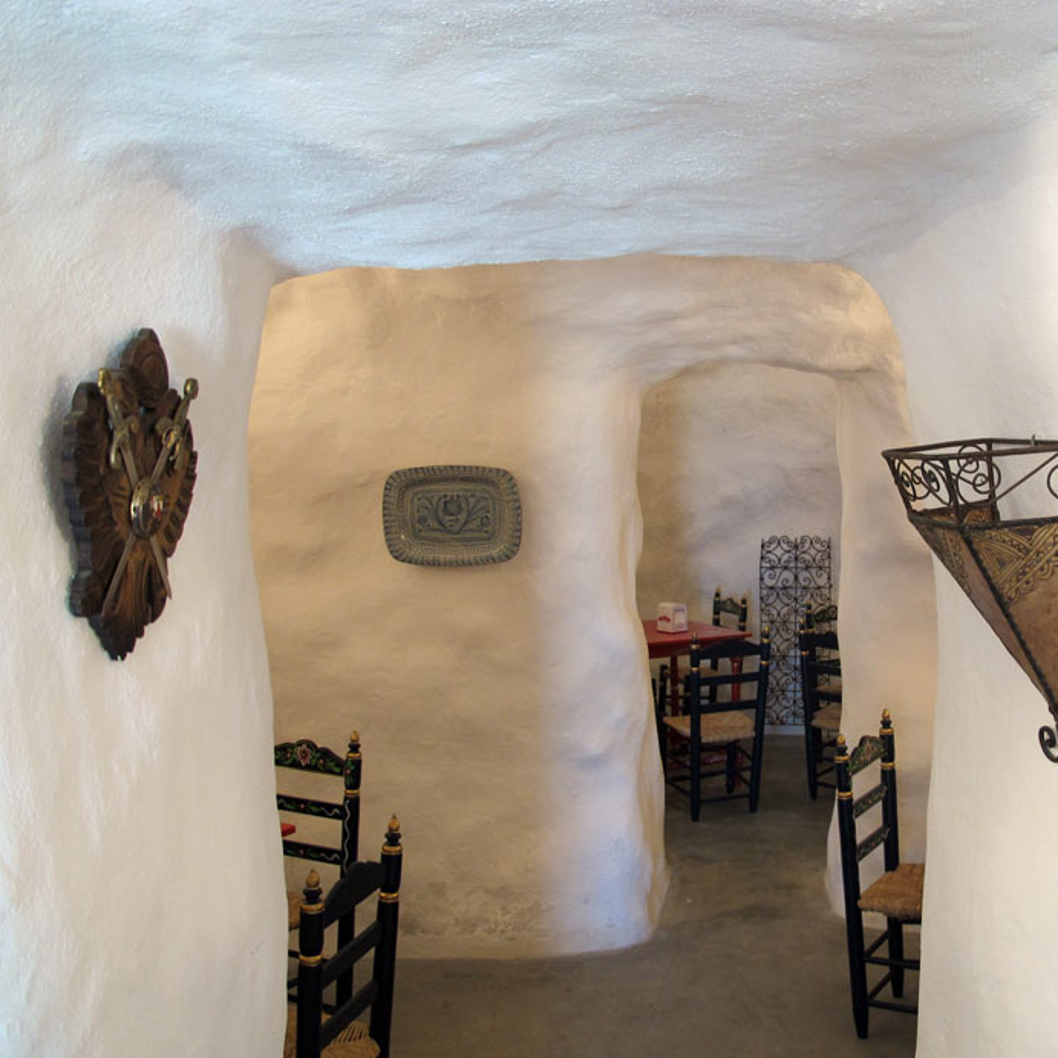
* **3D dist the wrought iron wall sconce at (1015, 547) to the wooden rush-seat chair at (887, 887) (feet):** 6.4
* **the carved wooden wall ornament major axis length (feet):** 1.7
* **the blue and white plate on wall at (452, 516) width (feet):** 1.3
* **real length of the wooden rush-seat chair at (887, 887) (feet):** 2.8
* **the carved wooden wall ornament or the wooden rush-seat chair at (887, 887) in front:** carved wooden wall ornament
